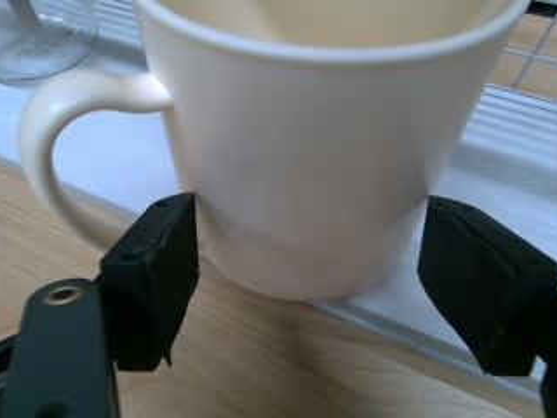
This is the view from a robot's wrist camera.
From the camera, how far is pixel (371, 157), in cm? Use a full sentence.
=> The range from the camera to pixel (371, 157) is 6.9 centimeters.
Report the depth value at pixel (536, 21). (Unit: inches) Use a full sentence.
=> The camera is separated from pixel (536, 21) by 10.9 inches.
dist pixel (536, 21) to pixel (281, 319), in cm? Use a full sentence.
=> The segment joining pixel (536, 21) and pixel (281, 319) has a length of 29.5 centimeters.
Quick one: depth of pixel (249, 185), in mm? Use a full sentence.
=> Seen from the camera, pixel (249, 185) lies at a depth of 78 millimeters.
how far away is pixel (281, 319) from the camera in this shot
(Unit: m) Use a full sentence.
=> Pixel (281, 319) has a depth from the camera of 0.141 meters.
